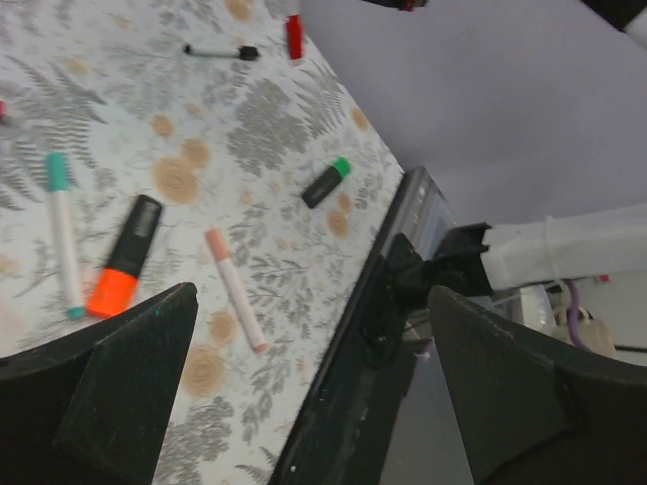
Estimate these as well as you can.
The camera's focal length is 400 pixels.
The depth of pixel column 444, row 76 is 61.8 centimetres.
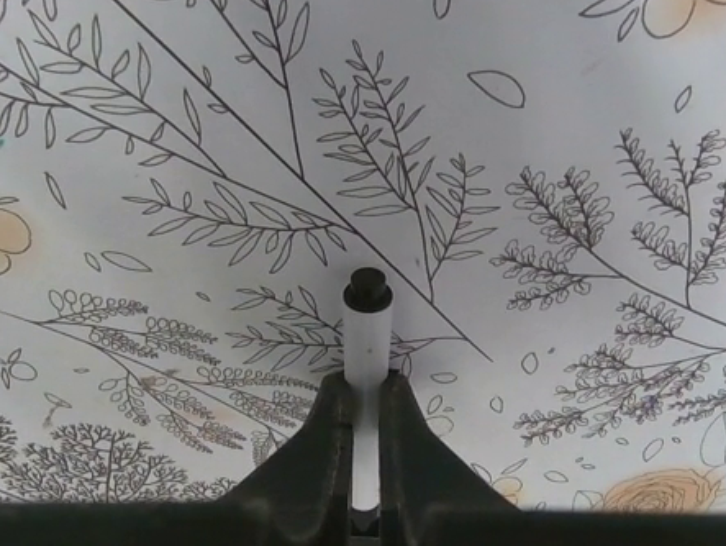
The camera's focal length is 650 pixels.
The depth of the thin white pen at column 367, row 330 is 12.9 centimetres.
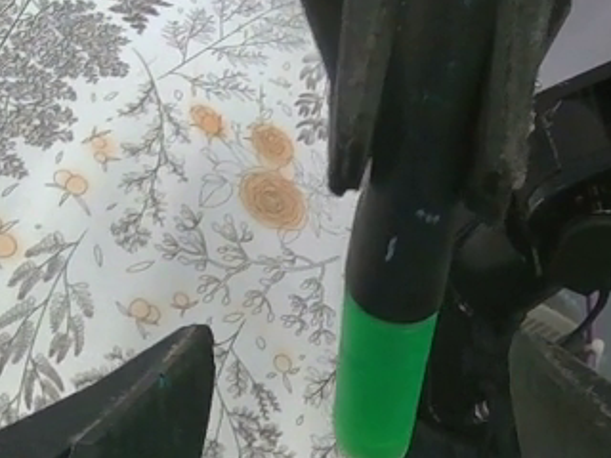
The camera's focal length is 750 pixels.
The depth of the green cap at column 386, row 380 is 12.1 centimetres.
